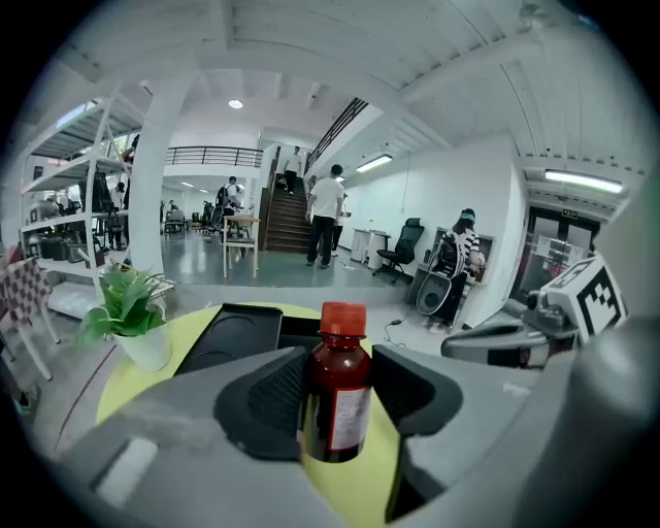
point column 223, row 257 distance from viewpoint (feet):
7
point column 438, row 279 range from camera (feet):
5
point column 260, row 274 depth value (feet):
6
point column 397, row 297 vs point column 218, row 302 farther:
point column 397, row 297
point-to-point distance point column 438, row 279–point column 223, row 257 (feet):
10
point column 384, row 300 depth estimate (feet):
7
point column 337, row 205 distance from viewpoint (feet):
7
